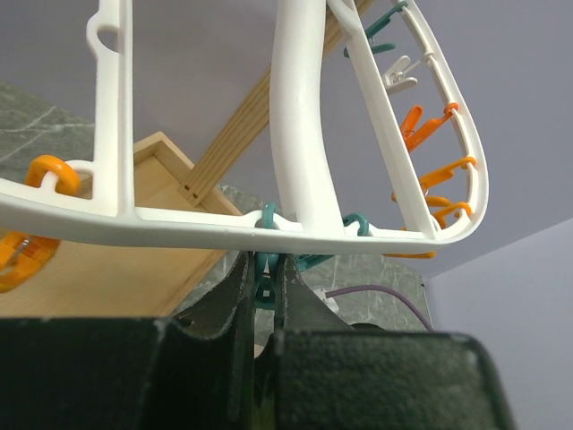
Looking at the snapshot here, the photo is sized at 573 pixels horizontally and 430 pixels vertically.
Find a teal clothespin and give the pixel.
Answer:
(267, 285)

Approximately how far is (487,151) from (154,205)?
2.077 feet

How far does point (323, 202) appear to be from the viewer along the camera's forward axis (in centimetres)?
14.3

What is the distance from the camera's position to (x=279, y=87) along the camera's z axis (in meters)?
0.159

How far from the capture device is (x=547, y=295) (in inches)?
32.10

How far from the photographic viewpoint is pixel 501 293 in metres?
0.901

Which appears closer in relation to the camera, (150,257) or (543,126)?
(150,257)

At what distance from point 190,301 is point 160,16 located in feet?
1.396

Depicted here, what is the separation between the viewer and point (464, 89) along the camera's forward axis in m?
0.571

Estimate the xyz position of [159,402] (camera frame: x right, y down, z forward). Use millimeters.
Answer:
(-12, 17, 33)

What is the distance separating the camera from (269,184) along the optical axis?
0.755 meters

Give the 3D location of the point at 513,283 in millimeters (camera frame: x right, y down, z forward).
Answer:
(583, 169, 886)

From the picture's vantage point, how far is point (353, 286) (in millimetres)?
837

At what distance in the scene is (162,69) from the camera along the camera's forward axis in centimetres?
54.6

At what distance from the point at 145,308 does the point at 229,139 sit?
0.280 metres

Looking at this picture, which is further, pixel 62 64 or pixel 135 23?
pixel 62 64

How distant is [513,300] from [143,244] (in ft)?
3.289

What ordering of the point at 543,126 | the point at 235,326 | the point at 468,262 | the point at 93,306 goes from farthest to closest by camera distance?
the point at 468,262
the point at 543,126
the point at 93,306
the point at 235,326
